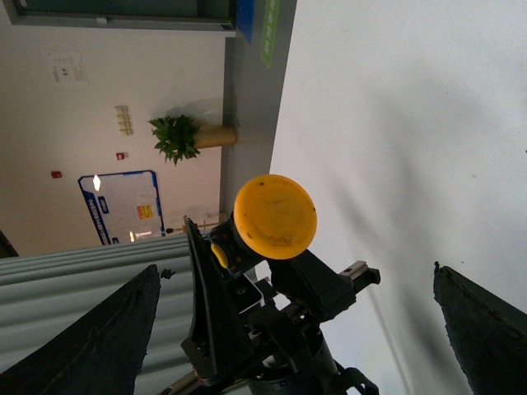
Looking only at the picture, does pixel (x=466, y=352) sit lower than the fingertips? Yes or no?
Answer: yes
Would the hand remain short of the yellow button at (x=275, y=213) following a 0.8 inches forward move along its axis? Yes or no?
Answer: yes
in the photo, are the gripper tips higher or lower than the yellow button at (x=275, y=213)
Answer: lower
